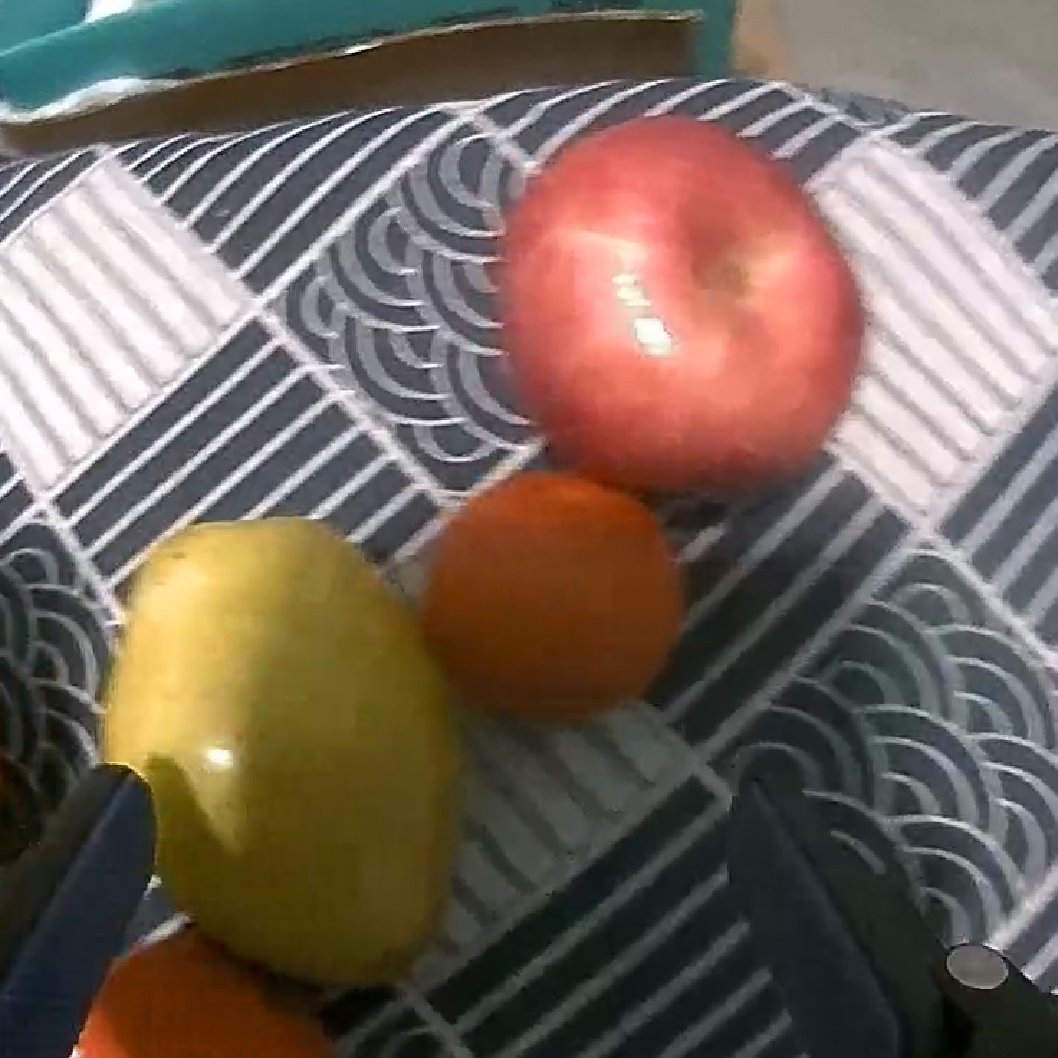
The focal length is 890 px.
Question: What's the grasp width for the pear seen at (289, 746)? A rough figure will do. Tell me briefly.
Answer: Close to 0.06 m.

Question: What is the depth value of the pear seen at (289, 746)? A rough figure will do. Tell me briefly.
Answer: The camera is 0.13 m from the pear seen at (289, 746).

